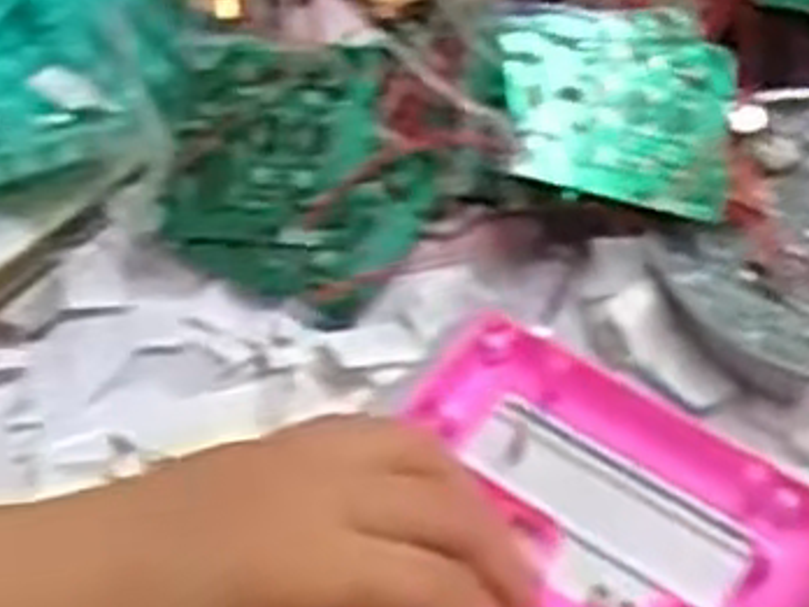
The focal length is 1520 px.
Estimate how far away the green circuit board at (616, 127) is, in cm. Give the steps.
Opposite edges: (503, 102), (737, 102)
True span ≈ 8.4 cm
Span in the image = 737 - 503 = 234 px
Distance = focal length * true span / span in the image = 1520 * 8.4 / 234 = 54.6 cm
